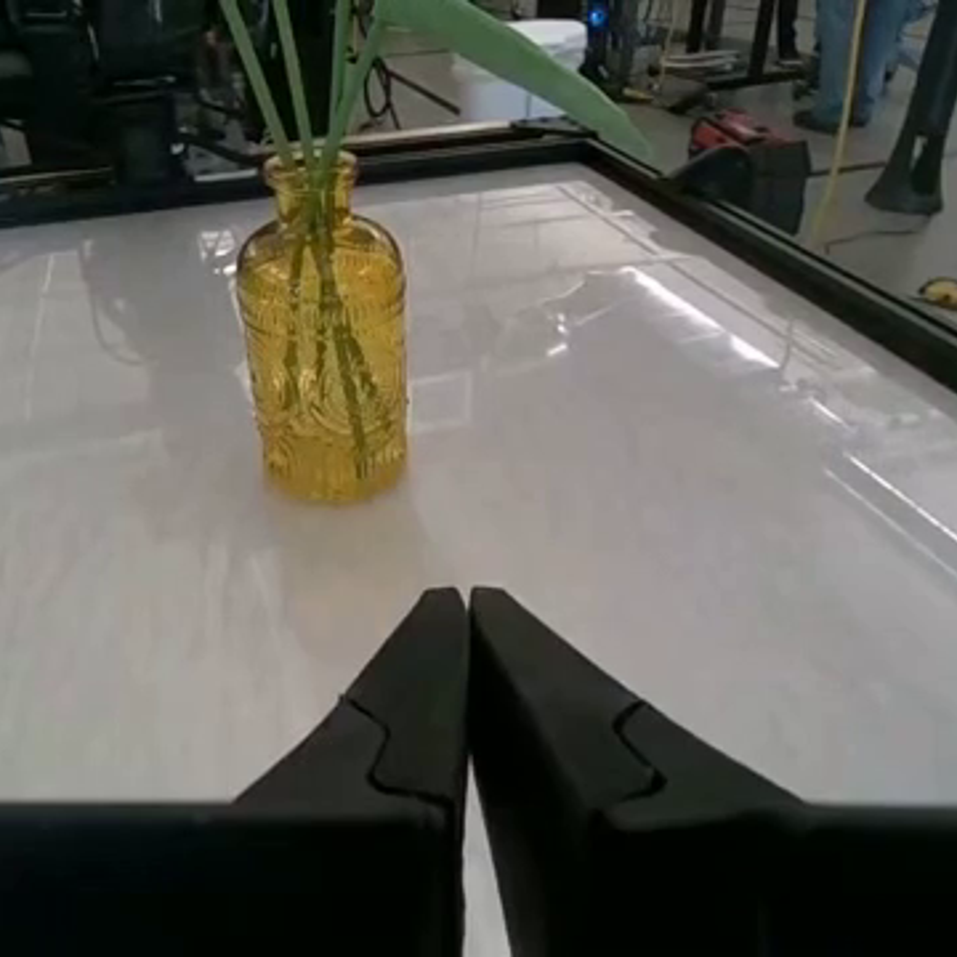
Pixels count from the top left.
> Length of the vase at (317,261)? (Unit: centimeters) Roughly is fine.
12 cm
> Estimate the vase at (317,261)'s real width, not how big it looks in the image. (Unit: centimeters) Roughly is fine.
6 cm
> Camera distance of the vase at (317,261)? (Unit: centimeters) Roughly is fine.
31 cm
